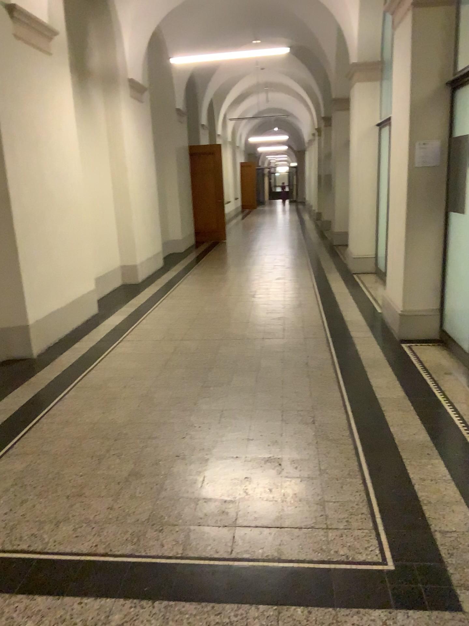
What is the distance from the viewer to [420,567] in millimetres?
2012

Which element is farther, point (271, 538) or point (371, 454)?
point (371, 454)

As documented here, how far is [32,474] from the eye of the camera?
2801 millimetres

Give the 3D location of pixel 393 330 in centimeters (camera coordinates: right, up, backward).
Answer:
(148, -18, -489)

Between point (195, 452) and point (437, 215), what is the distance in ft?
10.1

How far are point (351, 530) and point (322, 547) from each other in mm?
173

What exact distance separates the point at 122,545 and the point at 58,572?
27 cm

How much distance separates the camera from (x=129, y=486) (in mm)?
2643

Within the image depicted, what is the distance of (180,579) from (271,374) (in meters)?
2.22

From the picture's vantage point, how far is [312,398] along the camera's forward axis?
3607 mm

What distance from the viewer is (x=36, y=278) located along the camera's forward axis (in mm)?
4871

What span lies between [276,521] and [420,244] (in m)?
3.13

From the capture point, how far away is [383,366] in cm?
413

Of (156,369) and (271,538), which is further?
(156,369)

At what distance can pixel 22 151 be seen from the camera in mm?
4566

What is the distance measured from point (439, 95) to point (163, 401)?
3361 millimetres

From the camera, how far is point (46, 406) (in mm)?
3680

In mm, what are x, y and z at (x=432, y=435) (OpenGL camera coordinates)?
(1140, -718, -3010)

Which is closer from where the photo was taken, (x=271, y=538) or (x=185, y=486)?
(x=271, y=538)

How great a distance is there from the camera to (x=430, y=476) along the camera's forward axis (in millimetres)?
2605

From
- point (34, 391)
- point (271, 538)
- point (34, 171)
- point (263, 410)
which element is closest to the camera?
point (271, 538)

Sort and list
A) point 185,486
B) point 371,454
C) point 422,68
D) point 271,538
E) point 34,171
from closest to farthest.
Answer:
1. point 271,538
2. point 185,486
3. point 371,454
4. point 422,68
5. point 34,171

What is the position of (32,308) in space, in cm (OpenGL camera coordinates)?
(-187, 3, -478)
